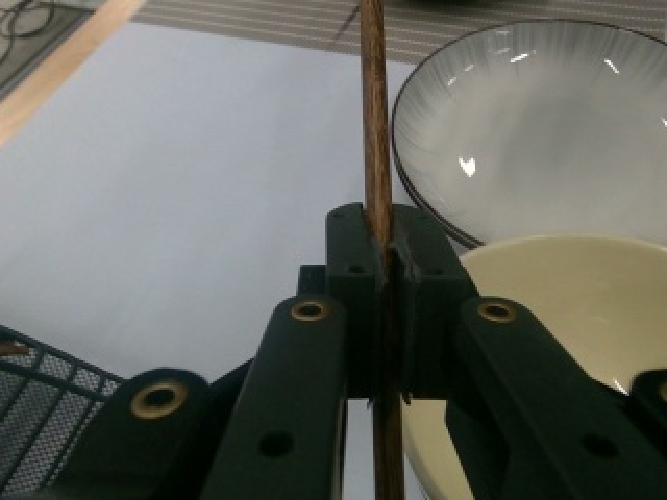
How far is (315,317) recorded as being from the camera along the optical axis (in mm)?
76

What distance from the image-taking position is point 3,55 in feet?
5.524

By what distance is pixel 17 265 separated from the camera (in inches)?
11.96

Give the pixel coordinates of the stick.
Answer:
(374,126)

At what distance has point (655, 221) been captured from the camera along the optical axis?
225mm

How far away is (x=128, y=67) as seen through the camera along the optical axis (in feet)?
1.302

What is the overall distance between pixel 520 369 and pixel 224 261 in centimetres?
23.5

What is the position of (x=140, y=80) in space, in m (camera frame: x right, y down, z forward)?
(-0.162, -0.143, 0.385)

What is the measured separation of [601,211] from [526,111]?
0.271ft

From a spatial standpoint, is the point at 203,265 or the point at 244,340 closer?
the point at 244,340

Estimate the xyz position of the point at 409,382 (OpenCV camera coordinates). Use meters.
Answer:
(0.015, 0.025, 0.086)

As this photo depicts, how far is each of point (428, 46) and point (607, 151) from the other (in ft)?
0.521

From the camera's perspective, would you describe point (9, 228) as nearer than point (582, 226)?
No

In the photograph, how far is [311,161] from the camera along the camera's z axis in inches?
12.11

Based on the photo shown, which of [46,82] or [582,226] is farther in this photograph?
[46,82]

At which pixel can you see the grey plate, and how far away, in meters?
(574, 126), 0.270 meters

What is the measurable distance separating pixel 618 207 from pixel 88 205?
0.335 m

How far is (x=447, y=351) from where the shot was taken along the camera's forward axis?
82mm

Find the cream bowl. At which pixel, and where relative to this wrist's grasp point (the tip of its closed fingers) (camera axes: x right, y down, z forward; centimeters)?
(626, 344), offset (10.0, 3.5, 5.9)

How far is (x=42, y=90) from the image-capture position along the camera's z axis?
43.2 centimetres
